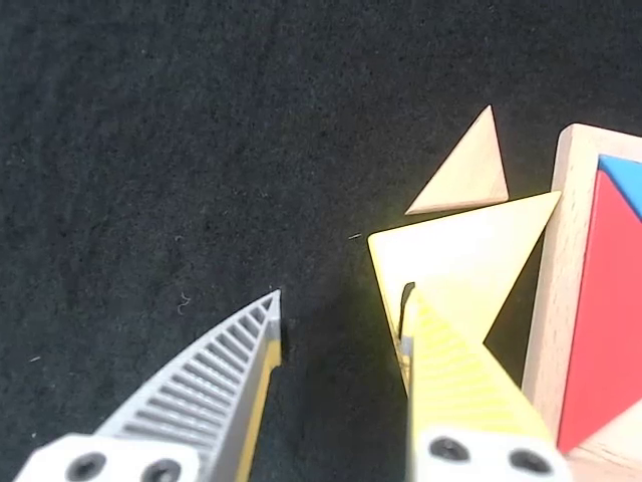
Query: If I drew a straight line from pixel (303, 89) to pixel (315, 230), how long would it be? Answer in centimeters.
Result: 5.1 centimeters
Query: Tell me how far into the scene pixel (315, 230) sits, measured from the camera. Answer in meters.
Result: 0.155 meters
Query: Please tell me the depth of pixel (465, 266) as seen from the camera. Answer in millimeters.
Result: 144 millimeters
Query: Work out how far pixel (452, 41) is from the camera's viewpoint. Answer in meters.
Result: 0.168 meters
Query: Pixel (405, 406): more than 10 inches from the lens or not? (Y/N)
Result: N
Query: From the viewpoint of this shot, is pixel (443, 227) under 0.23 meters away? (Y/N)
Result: Y
